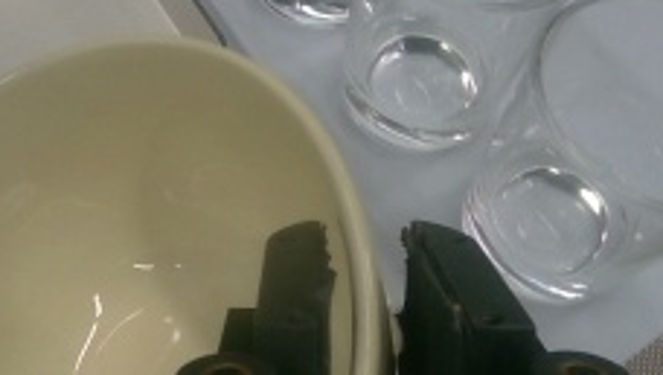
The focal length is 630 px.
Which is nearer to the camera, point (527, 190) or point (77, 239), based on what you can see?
point (77, 239)

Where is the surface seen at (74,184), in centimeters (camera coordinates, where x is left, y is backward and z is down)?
(5.5, -13.4, -0.1)

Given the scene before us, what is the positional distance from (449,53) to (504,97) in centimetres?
3.8

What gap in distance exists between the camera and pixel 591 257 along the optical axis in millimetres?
235

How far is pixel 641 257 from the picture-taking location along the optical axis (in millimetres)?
188

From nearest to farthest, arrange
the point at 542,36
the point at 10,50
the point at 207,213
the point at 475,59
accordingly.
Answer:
the point at 207,213, the point at 542,36, the point at 475,59, the point at 10,50

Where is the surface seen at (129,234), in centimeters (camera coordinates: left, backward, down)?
(4.7, -14.6, 1.1)

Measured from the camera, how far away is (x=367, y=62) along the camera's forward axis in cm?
22.5

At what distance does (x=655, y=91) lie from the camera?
0.207 m

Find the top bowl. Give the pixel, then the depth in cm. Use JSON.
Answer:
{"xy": [53, 318], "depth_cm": 14.6}

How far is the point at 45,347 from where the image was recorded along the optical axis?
145 mm

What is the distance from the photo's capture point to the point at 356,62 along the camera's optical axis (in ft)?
0.769

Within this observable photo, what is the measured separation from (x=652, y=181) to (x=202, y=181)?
0.163m

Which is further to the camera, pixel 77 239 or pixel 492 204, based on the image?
pixel 492 204

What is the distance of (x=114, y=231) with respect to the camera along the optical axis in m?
0.145

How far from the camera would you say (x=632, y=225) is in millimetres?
167

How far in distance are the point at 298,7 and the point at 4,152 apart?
183mm

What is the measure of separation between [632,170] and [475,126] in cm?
5.8
